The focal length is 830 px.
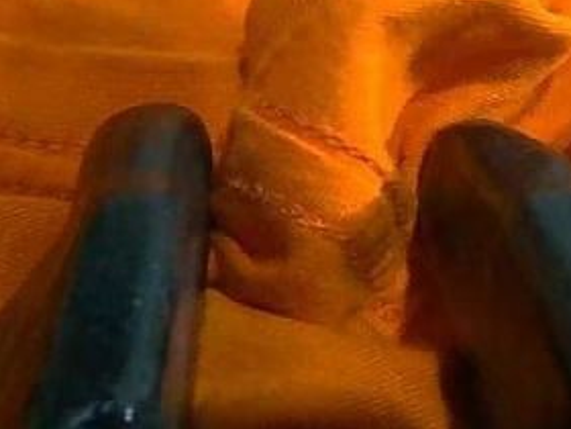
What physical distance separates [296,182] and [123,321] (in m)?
0.030

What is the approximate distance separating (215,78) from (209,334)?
0.035 m

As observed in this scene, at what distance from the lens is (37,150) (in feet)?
0.330

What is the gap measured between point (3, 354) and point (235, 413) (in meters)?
0.024

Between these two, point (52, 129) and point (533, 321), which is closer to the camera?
point (533, 321)

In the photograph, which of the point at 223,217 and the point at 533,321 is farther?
the point at 223,217

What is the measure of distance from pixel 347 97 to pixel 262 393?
0.030 metres

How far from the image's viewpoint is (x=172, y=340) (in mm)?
63

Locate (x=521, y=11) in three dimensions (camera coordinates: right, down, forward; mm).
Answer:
(26, -23, 91)

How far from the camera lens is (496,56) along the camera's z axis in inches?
3.79

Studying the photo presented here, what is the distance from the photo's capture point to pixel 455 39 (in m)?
0.091

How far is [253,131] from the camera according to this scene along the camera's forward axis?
8.7cm

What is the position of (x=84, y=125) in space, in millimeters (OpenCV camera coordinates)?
(-25, -11, 102)

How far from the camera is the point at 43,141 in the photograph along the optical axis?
0.101 meters

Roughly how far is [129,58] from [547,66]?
0.052 m

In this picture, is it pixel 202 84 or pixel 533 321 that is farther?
pixel 202 84

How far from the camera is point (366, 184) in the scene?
8.6 cm

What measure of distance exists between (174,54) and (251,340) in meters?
0.041

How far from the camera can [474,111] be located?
0.099 m

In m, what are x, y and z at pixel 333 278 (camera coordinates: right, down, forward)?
(0.005, 0.006, 0.088)

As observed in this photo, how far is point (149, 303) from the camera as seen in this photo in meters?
0.063
